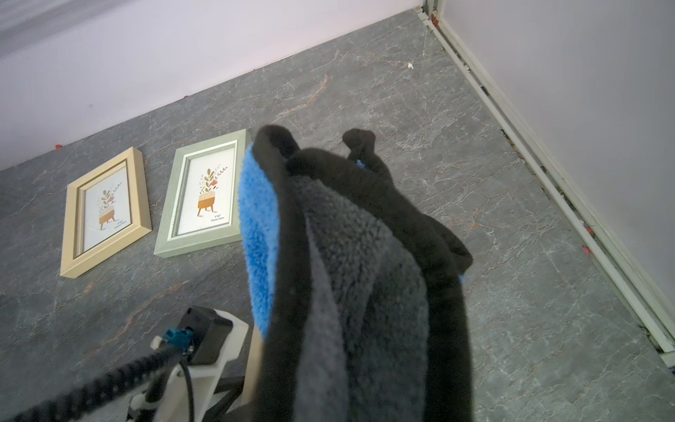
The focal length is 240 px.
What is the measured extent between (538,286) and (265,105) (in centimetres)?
51.2

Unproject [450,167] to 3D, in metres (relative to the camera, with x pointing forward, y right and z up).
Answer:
(0.350, 0.168, 0.055)

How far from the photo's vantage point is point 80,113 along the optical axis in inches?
20.86

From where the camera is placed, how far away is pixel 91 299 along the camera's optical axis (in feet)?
1.23

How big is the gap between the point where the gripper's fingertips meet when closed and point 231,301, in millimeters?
287

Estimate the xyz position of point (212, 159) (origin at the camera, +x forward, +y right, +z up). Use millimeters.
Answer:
(437, -231, 83)

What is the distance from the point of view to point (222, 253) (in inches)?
14.26

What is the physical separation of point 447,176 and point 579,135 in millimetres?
151

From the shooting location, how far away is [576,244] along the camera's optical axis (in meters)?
0.28

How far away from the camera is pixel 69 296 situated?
0.39 meters

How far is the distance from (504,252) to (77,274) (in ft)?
2.13

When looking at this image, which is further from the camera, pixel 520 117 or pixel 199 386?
pixel 520 117

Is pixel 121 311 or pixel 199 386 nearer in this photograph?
pixel 199 386

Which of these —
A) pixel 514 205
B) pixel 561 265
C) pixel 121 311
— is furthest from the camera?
pixel 121 311

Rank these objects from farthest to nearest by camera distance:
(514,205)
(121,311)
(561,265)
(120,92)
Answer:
1. (120,92)
2. (121,311)
3. (514,205)
4. (561,265)

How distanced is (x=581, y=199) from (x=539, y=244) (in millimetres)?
80

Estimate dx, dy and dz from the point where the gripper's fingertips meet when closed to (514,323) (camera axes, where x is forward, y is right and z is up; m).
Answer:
(0.164, 0.189, -0.067)

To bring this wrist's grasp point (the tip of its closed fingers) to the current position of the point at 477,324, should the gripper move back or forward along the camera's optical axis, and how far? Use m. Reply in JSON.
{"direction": "forward", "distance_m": 0.171}

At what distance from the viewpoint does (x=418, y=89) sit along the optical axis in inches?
16.66

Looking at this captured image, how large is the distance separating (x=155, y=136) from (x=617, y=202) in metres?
0.76

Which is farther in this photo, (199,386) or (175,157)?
(175,157)

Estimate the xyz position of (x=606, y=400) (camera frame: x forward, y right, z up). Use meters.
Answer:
(0.222, 0.253, -0.169)

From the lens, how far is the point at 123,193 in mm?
444

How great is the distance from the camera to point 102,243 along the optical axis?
39.4 cm

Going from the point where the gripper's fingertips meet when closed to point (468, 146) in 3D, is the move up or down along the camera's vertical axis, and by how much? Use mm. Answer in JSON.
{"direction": "up", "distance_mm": 138}

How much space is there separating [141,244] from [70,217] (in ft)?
0.53

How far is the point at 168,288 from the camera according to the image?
1.170 ft
